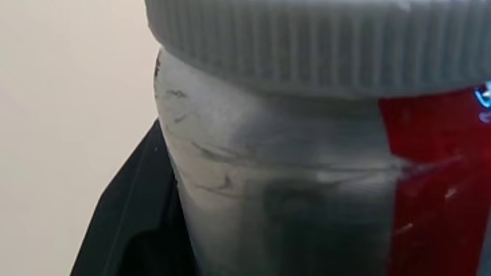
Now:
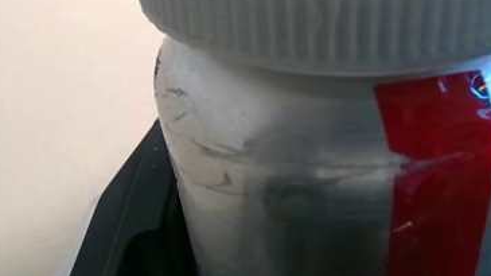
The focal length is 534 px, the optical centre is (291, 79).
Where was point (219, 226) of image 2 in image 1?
on the gripper
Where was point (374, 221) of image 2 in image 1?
on the gripper
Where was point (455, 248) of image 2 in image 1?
on the gripper
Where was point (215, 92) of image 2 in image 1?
moved
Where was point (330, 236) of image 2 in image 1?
on the gripper
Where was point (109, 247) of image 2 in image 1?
on the gripper
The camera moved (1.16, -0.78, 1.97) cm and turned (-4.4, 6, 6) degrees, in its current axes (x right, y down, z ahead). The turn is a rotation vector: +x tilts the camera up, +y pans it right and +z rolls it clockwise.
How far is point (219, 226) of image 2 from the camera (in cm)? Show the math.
Same point in image 1: it moves with the camera, so can't triangulate
Depth ≈ 7.6 cm
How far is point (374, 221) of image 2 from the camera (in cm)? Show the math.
Same point in image 1: it moves with the camera, so can't triangulate
Depth ≈ 6.8 cm
